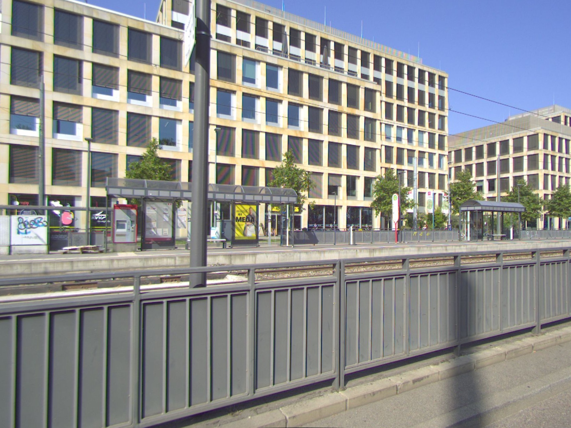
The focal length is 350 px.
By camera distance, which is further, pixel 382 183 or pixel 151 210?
pixel 382 183

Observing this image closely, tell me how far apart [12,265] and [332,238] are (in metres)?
14.7

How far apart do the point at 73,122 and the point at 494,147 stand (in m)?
74.7

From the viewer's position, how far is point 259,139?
125ft

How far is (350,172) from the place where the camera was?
44.3 metres

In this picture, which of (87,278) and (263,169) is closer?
(87,278)

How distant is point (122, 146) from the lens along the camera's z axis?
32.2 meters

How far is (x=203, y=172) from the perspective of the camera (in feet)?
117

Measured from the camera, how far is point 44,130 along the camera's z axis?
2974 cm

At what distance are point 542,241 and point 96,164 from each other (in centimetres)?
3596

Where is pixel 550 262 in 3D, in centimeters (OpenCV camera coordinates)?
(752, 133, 954)

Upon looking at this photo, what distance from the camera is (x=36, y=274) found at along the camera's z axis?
10.7 meters

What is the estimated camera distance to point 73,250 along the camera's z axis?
558 inches

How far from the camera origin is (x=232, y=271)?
1095 centimetres

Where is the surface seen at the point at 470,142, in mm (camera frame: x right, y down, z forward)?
(41621, -15541, 77075)

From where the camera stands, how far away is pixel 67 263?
36.3 ft

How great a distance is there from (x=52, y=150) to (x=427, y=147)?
5886 centimetres

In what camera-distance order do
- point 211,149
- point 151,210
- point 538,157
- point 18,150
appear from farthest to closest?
point 538,157 → point 211,149 → point 18,150 → point 151,210

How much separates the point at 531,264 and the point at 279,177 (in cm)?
2370

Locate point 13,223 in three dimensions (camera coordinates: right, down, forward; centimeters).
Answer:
(-1029, 36, 1392)

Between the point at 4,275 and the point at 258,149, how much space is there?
29.5m

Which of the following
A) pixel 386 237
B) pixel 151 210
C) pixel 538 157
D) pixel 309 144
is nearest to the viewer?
pixel 151 210

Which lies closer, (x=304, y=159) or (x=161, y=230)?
(x=161, y=230)
